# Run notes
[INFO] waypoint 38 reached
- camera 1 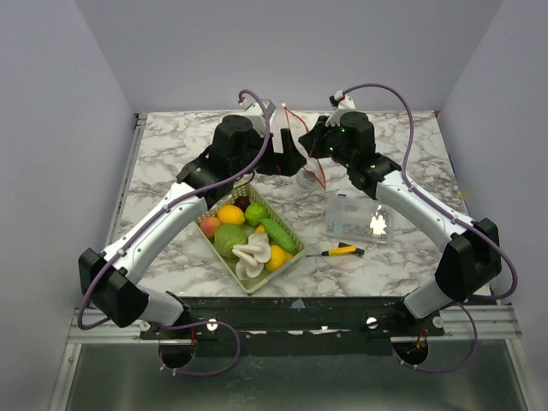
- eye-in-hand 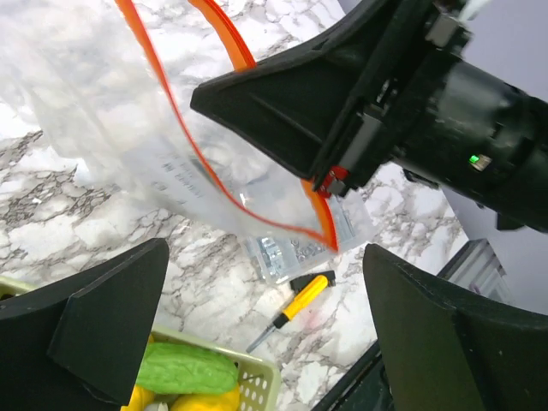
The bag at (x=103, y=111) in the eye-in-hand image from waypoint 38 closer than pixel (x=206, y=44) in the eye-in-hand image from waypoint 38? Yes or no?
yes
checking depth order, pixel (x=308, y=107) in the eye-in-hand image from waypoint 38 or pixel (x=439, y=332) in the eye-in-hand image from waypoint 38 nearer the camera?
pixel (x=439, y=332) in the eye-in-hand image from waypoint 38
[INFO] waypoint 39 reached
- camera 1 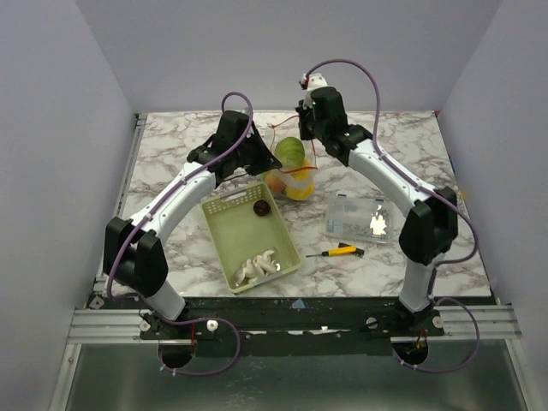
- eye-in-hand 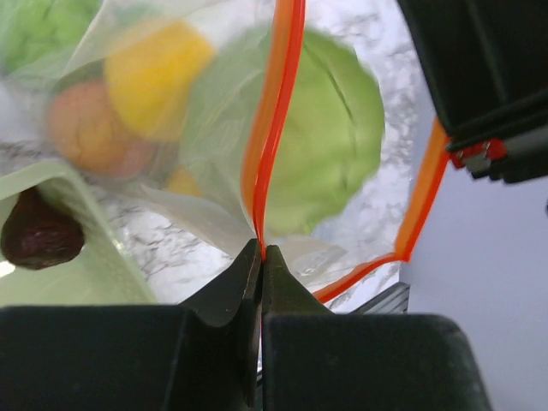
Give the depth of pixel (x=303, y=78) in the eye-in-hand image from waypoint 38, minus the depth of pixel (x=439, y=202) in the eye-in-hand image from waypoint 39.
-54.9 centimeters
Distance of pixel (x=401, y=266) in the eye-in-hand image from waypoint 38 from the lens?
10.9 centimeters
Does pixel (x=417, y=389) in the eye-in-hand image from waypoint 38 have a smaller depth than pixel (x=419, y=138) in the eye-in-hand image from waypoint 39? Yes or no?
yes
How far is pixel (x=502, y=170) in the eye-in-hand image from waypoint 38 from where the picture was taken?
15.2 centimeters
